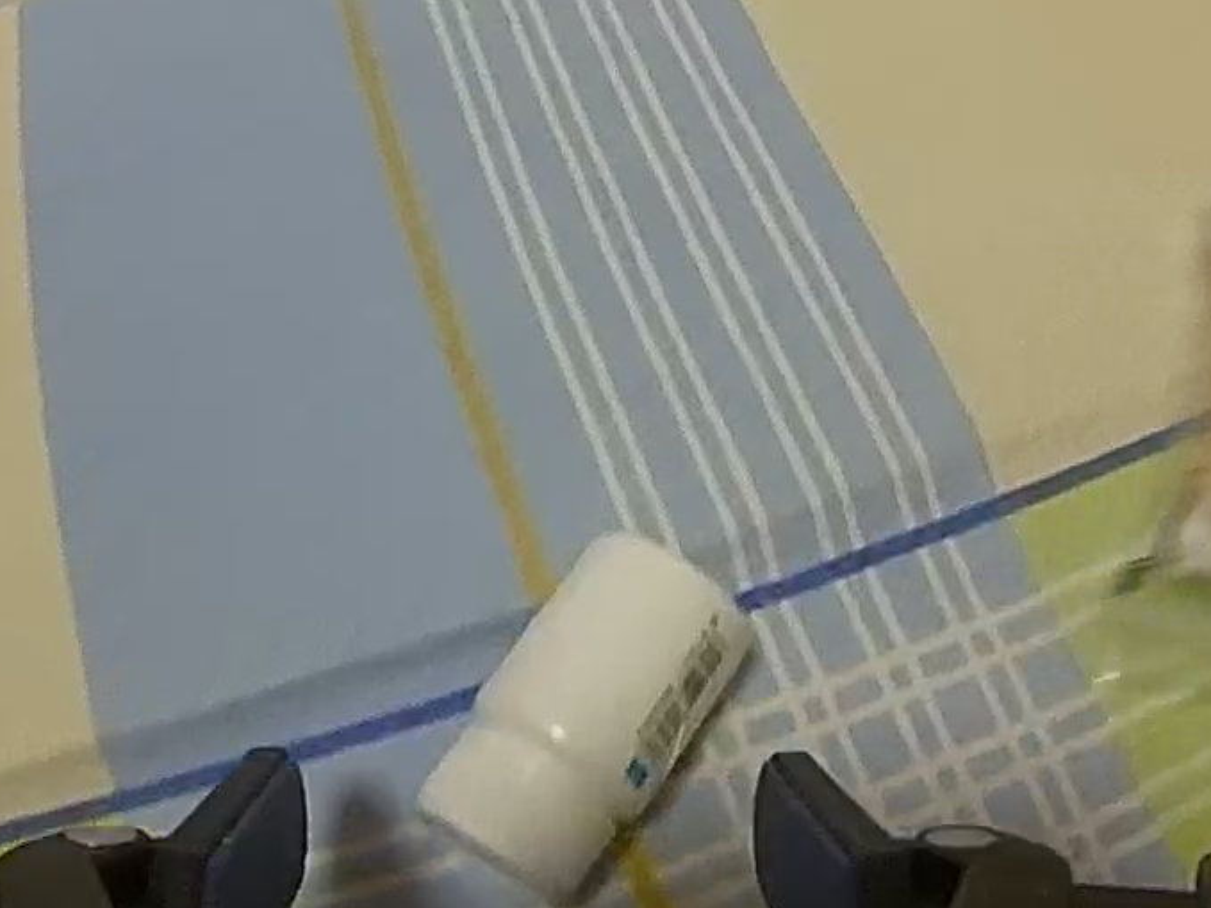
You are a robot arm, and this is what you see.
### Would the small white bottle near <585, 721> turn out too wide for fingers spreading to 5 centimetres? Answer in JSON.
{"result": false}

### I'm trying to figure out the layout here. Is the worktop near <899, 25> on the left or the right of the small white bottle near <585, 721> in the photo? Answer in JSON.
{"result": "right"}

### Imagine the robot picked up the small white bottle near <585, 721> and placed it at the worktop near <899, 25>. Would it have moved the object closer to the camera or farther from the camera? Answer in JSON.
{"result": "farther"}

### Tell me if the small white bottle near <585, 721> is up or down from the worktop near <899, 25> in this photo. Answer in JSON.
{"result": "down"}

